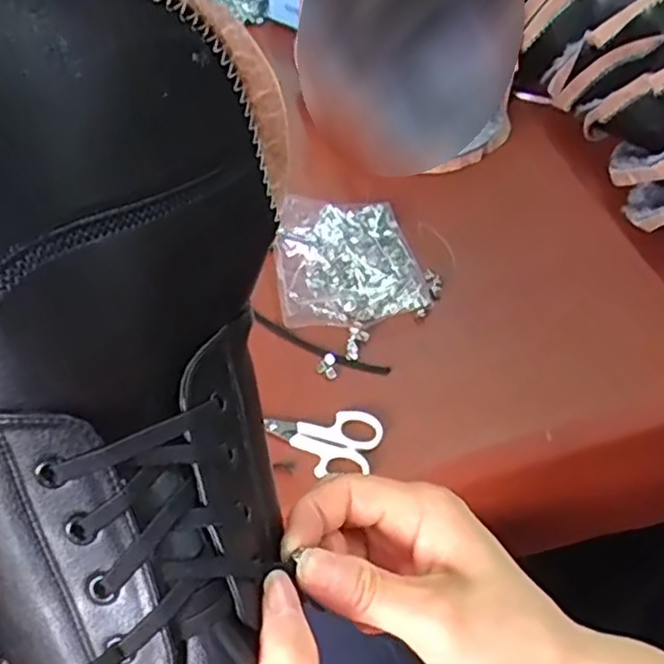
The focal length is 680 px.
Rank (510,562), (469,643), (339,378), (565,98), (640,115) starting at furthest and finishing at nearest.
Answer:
(565,98)
(640,115)
(339,378)
(510,562)
(469,643)

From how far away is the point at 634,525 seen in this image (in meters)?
0.670

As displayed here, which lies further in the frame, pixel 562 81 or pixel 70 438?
pixel 562 81

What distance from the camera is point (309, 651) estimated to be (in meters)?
0.230

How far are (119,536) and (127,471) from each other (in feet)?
0.065

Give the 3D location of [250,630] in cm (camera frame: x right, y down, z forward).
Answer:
(-2.7, 9.9, 22.8)

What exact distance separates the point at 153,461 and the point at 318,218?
42.4 centimetres

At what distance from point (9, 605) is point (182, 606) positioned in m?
0.056

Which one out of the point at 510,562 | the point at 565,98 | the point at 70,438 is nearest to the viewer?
the point at 70,438

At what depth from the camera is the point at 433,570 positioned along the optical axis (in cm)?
25.9

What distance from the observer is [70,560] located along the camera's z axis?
0.212 meters

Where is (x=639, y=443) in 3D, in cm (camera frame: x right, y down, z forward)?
(27.0, 9.7, 60.0)

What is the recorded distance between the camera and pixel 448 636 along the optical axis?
0.237m

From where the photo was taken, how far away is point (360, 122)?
709 mm

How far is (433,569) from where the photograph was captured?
0.259m

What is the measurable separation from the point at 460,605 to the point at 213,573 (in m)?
0.086

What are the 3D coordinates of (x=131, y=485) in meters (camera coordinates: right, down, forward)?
(-0.063, 0.048, 0.215)

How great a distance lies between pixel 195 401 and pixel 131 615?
70 mm

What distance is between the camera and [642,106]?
2.025ft

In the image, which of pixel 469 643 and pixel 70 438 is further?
pixel 469 643

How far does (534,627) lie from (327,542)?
0.080 metres

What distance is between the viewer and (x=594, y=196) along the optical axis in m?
0.659

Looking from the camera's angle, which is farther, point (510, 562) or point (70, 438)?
point (510, 562)
